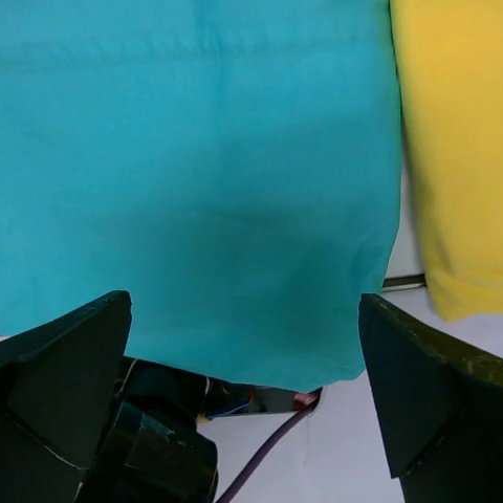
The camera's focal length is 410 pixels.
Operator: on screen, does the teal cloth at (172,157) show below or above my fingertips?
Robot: above
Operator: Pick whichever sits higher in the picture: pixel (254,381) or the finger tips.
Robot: the finger tips
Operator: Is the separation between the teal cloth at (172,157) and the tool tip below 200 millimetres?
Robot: yep
